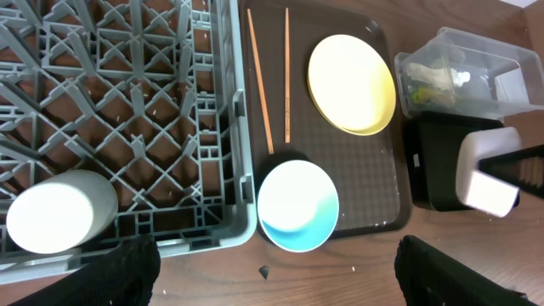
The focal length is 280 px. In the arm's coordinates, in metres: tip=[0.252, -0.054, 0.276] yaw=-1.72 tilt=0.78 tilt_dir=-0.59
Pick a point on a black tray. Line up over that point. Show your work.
Black tray: pixel (361, 160)
Where the gripper would land: (185, 227)
Error right in the image ≈ 0.285 m
Error up in the image ≈ 0.112 m
Image right, in the arm's axes = (cos(yaw), sin(yaw)) = (cos(-1.72), sin(-1.72)) = (-0.149, -0.989)
Image up, in the arm's axes = (-sin(yaw), cos(yaw)) = (0.989, -0.149)
Move = error right × image right + error up × image up = 0.285 × (-0.149, -0.989) + 0.112 × (0.989, -0.149) = (0.068, -0.299) m
Target = tip + move = (0.252, -0.054) + (0.068, -0.299) = (0.320, -0.353) m
Length of the move = √(0.068² + (-0.299)²) = 0.307 m
Lined up to begin with (within 0.02 m)? 0.307 ≥ 0.02, so no
